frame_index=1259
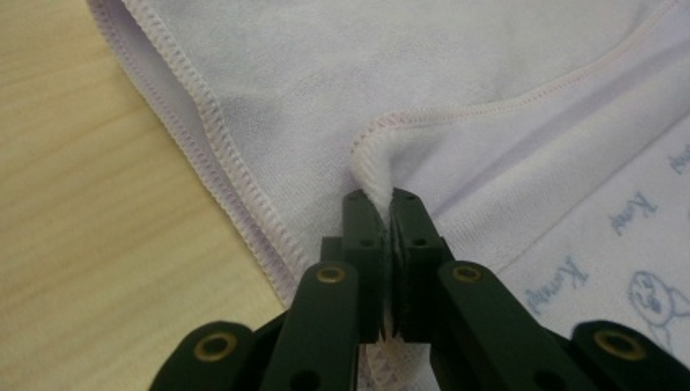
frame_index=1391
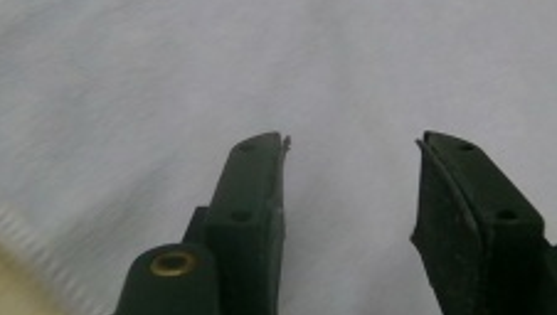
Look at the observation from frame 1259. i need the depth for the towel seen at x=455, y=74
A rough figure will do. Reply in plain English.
The towel seen at x=455, y=74 sits 16 centimetres from the camera.
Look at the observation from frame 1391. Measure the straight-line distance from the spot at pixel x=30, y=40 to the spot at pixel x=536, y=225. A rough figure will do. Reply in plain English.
In the real scene, the spot at pixel x=30, y=40 and the spot at pixel x=536, y=225 are separated by 15 centimetres, point to point.
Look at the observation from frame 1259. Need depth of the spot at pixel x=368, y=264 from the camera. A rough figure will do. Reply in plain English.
In camera coordinates, the spot at pixel x=368, y=264 has a depth of 8 centimetres.
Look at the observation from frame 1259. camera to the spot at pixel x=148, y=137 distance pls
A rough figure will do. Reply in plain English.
The spot at pixel x=148, y=137 lies at roughly 12 centimetres from the camera.
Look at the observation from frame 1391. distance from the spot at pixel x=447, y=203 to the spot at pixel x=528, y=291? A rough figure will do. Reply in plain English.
The vector from the spot at pixel x=447, y=203 to the spot at pixel x=528, y=291 has a length of 2 centimetres.
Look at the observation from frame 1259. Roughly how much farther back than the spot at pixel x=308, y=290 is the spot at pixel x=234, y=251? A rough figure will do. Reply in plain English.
The spot at pixel x=234, y=251 sits deeper in the scene than the spot at pixel x=308, y=290, by 4 centimetres.
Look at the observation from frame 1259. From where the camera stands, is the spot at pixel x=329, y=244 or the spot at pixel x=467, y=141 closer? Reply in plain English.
Depth-wise, of the spot at pixel x=329, y=244 and the spot at pixel x=467, y=141, the nearer is the spot at pixel x=329, y=244.
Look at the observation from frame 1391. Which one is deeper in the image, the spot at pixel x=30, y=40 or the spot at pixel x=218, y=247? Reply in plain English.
Comparing the spot at pixel x=30, y=40 and the spot at pixel x=218, y=247, the more distant object is the spot at pixel x=30, y=40.
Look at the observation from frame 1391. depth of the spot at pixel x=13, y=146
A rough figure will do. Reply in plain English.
Measured from the camera, the spot at pixel x=13, y=146 is 15 centimetres away.
